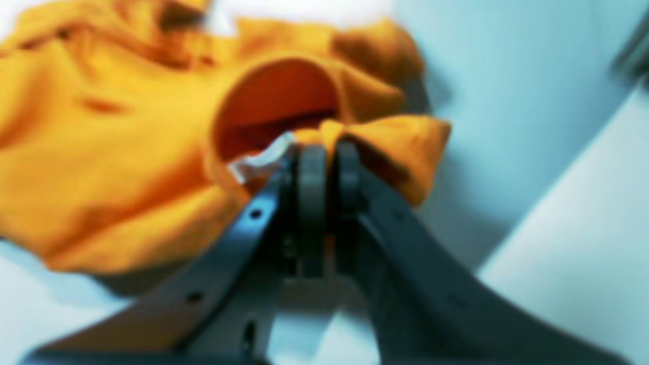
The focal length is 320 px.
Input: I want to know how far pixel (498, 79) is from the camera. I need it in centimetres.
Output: 25.6 centimetres
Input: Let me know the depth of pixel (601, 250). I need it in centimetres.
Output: 20.0 centimetres
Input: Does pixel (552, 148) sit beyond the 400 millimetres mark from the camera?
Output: no
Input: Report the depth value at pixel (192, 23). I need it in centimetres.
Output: 31.9 centimetres
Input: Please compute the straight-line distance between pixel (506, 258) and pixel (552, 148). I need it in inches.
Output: 3.5 inches
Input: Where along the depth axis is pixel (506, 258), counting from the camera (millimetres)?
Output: 205 millimetres
